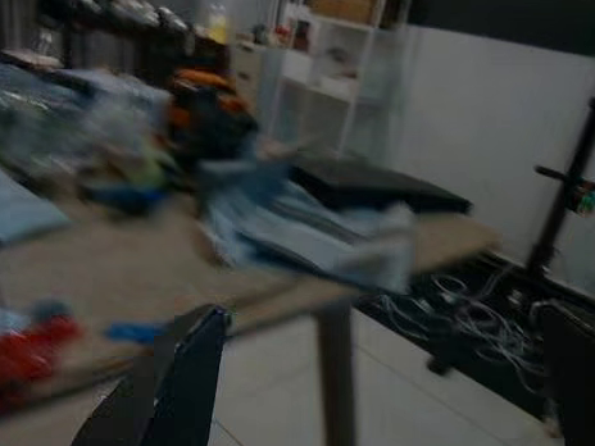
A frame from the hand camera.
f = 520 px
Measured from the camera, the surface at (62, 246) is 38.2 cm away.
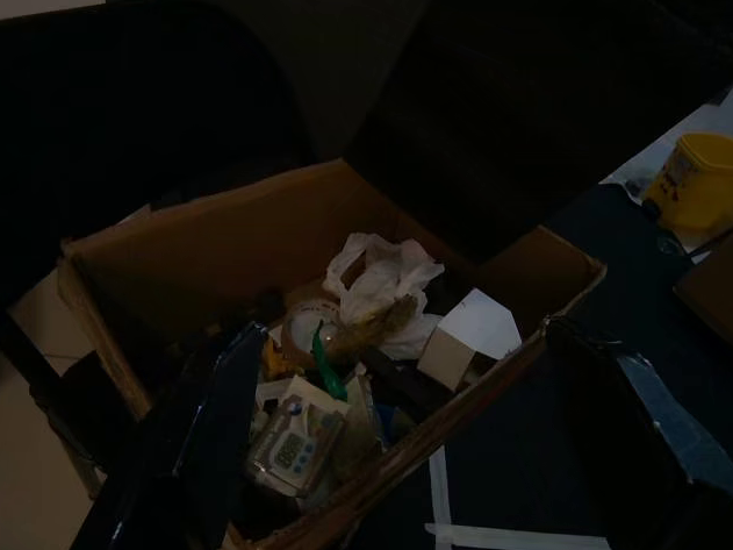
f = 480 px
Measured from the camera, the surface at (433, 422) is 38.9 cm away.
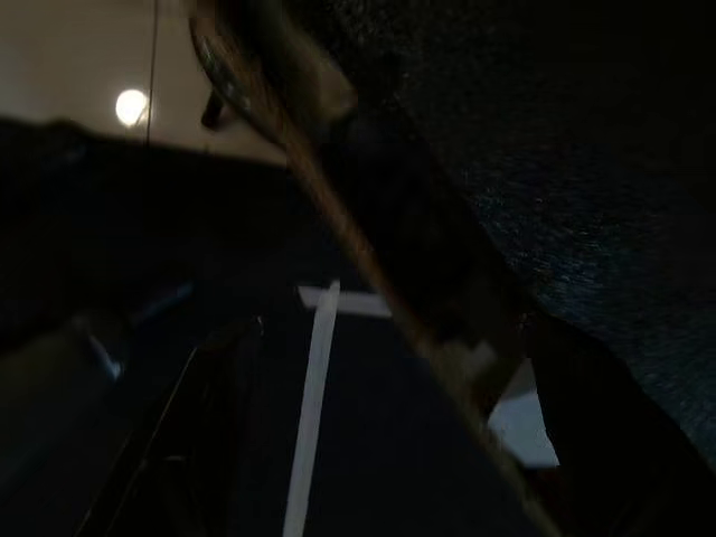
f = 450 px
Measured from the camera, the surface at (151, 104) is 69.3 cm away.
